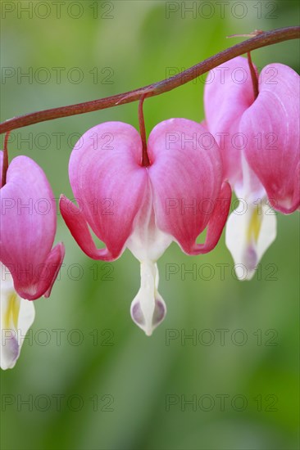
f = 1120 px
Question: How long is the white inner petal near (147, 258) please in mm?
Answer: ~20 mm

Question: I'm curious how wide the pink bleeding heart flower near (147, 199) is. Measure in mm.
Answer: ~21 mm

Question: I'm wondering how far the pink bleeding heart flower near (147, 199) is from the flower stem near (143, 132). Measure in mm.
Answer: ~8 mm

